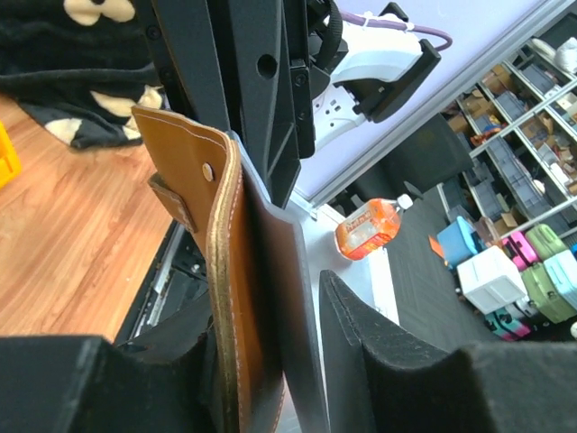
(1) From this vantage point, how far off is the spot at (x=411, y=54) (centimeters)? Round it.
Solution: 43 centimeters.
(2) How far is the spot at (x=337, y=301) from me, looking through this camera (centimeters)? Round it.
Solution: 10 centimeters.
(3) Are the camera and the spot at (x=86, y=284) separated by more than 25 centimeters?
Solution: Yes.
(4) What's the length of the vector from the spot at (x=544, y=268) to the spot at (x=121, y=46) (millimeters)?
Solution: 4145 millimeters.
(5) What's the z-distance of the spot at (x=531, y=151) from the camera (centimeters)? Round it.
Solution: 456 centimeters.
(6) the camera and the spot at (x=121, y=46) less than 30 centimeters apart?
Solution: No.
